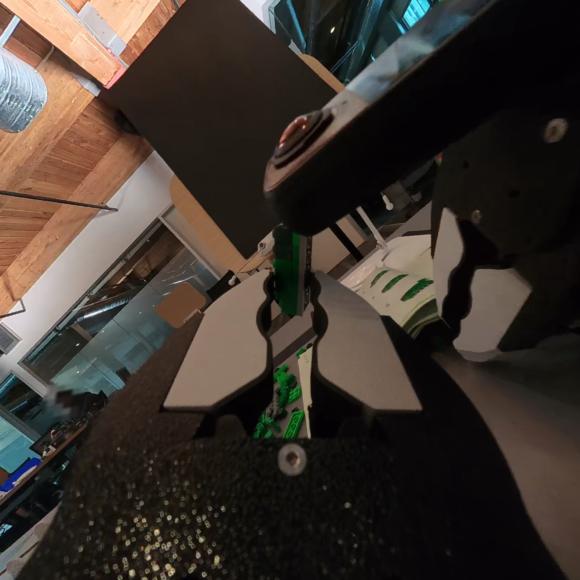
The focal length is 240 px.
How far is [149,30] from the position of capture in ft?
8.53

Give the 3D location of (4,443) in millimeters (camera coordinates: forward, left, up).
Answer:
(4365, 5123, -2755)

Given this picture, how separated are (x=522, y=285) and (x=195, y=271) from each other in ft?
13.76

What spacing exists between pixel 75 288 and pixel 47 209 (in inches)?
48.81

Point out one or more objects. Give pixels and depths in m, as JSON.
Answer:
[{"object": "open cream instruction booklet", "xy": [404, 288], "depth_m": 0.248}, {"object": "flat green-and-grey studded lego assembly", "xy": [291, 276], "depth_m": 0.128}, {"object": "matte grey table", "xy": [489, 408], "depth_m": 0.138}]

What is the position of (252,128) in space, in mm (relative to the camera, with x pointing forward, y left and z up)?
(414, 64, 275)

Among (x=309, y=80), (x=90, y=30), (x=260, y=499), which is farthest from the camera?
(x=90, y=30)

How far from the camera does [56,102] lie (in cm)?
223.7

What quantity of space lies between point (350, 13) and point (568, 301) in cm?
615.3

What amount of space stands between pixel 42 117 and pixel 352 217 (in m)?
3.61

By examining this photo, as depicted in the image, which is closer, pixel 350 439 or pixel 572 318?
pixel 350 439

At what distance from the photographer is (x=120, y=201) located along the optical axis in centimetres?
366.9

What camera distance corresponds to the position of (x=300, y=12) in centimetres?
323.2

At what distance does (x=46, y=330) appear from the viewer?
4.12m

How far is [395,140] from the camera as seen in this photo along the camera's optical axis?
2.56 inches

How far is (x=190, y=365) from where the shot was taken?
7.4 centimetres

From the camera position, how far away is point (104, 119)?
9.926ft

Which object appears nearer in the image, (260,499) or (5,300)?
(260,499)
